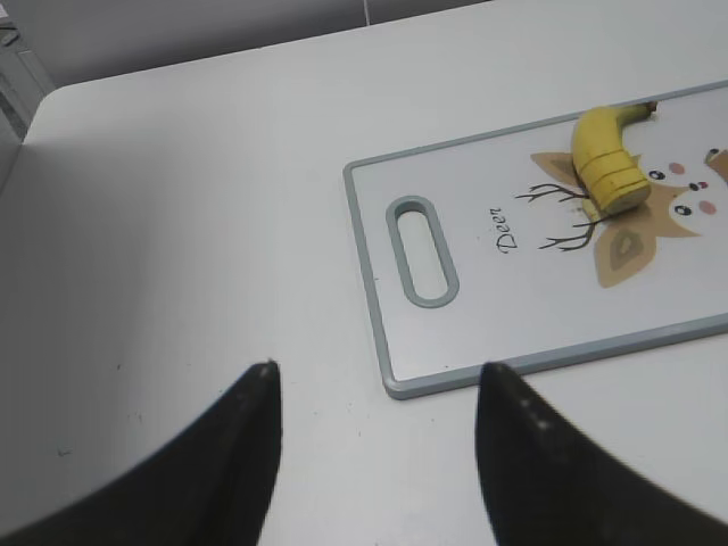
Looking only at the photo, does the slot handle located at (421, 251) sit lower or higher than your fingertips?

higher

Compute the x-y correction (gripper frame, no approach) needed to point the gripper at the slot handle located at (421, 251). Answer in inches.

1.4 in right, 2.9 in down

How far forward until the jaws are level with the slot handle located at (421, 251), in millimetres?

298 mm

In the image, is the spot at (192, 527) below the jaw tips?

yes

